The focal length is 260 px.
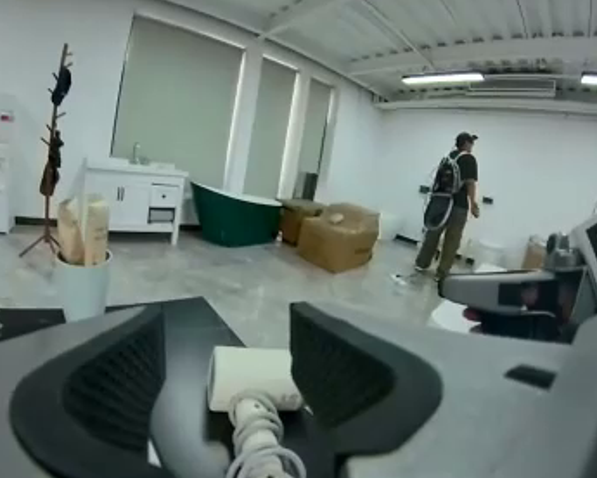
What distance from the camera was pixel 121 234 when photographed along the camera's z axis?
2.366 m

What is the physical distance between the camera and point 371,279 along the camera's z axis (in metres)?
2.937

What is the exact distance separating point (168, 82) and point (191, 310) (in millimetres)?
3019

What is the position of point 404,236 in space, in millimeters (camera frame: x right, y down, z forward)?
(2067, -8, 5224)

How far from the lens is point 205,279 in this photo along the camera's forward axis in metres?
2.070

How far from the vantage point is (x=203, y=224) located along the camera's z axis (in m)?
2.857

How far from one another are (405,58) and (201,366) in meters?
4.473

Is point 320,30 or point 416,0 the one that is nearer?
point 416,0

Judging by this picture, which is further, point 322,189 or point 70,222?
point 322,189

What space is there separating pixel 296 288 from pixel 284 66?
3220 mm

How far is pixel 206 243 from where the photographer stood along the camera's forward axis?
9.369 ft

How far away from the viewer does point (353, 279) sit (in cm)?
284.6

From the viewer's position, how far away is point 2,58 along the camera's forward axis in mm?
1005

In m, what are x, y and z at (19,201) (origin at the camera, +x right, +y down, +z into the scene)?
(-2.685, -0.218, 1.629)

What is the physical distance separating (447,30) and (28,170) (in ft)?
16.374

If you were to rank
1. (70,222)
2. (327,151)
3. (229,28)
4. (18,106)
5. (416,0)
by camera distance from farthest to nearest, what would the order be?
1. (327,151)
2. (229,28)
3. (416,0)
4. (18,106)
5. (70,222)

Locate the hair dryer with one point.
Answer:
(251, 374)

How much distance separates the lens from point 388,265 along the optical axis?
3507 mm

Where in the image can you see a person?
[455, 201]
